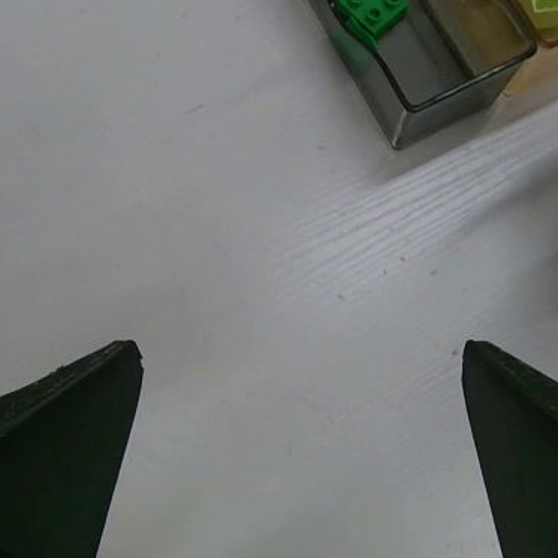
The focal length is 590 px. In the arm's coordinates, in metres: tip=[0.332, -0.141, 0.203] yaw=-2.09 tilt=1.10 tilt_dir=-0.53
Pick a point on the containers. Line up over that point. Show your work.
Containers: at (436, 99)
Where the gripper would land: (305, 389)
Gap right in the image: about 0.067 m
Gap up in the image: about 0.142 m
Image right, in the arm's axes = (cos(yaw), sin(yaw)) = (cos(-2.09), sin(-2.09)) = (-0.496, -0.868)
Image up, in the arm's axes = (-sin(yaw), cos(yaw)) = (0.868, -0.496)
Move = gap right * image right + gap up * image up = 0.067 * (-0.496, -0.868) + 0.142 * (0.868, -0.496) = (0.090, -0.129) m
New position = tip + move = (0.332, -0.141) + (0.090, -0.129) = (0.422, -0.270) m
Distance to move = sqrt(0.090^2 + (-0.129)^2) = 0.157 m
Lined up already (within 0.02 m)? 0.157 >= 0.02, so no
